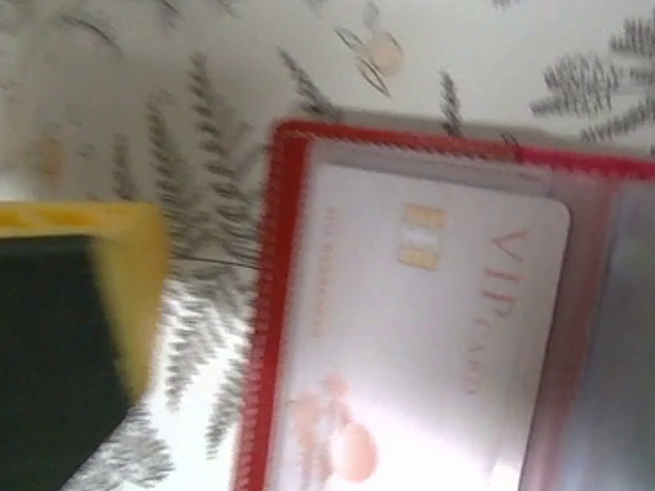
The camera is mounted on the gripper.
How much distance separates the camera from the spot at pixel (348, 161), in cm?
15.0
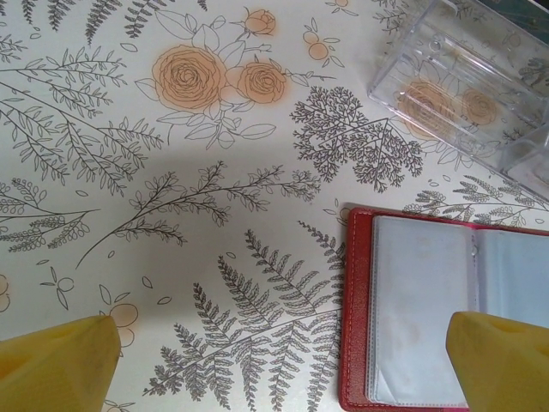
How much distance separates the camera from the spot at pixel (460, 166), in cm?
21.0
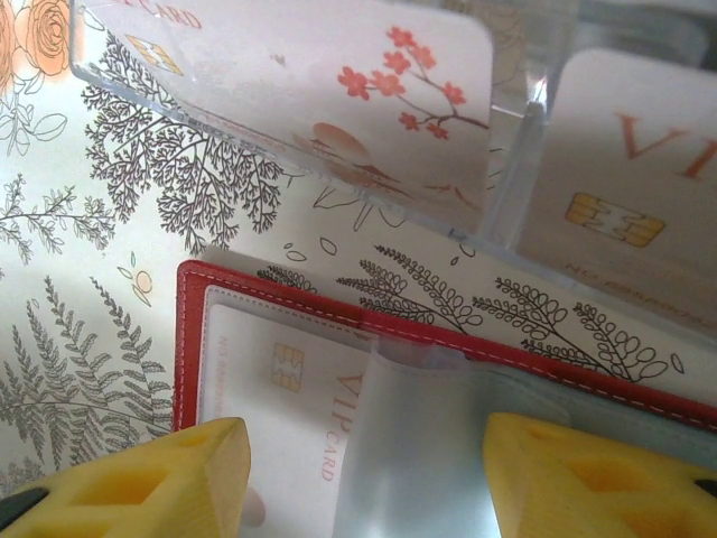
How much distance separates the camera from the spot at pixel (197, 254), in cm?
13.0
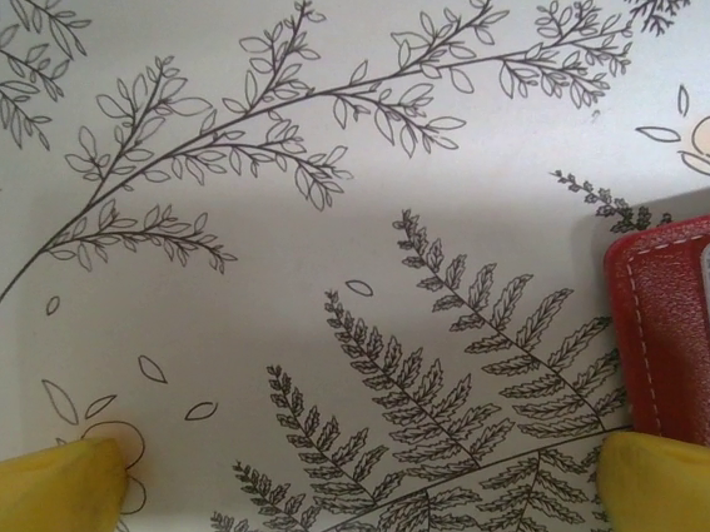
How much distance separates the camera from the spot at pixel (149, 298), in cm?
9.1
